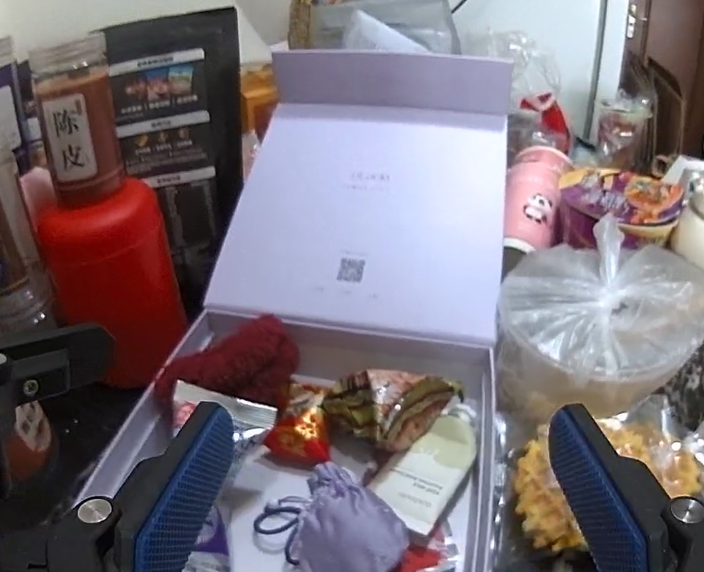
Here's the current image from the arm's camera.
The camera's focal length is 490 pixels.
**What's the straight distance from pixel (686,70) over to pixel (528,204) in centimetres? Just the number.**
352.6

**Guess how far pixel (677,566) is from the lens. (in centimetres) Just the number.**
6.0

**What's the z-distance of pixel (276,200) from the camera in centimetres? Just the number.**
40.7

